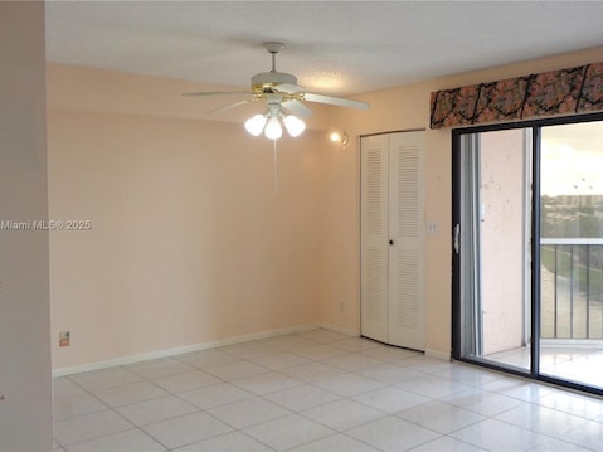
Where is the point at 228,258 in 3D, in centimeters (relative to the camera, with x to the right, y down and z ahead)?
(-70, 32, 567)

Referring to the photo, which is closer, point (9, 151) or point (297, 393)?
point (9, 151)

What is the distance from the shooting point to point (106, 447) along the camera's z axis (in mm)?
3364

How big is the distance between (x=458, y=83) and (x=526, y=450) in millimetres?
2896

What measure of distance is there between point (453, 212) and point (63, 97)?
3.27 m

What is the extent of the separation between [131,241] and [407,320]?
2.58 m

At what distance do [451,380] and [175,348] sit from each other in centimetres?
248

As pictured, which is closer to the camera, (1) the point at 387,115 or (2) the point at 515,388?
(2) the point at 515,388

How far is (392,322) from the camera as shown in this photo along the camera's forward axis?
5.53 meters

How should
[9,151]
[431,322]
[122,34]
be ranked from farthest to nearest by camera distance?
[431,322]
[122,34]
[9,151]

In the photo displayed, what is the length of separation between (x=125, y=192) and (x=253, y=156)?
1.32 m

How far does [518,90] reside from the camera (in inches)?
168

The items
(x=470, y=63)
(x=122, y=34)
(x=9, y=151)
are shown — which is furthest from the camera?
(x=470, y=63)

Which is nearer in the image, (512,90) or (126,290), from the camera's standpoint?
(512,90)

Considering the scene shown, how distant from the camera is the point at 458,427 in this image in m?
3.51

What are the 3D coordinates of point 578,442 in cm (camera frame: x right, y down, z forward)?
(158, 124, 324)

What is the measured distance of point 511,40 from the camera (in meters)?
3.71

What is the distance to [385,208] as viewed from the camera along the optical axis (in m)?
5.56

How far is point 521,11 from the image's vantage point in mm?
3108

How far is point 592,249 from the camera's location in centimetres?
476

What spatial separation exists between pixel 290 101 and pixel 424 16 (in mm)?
1116

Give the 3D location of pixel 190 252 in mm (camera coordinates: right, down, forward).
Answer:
(-1018, 244, 5425)

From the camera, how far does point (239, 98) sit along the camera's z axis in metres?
5.45
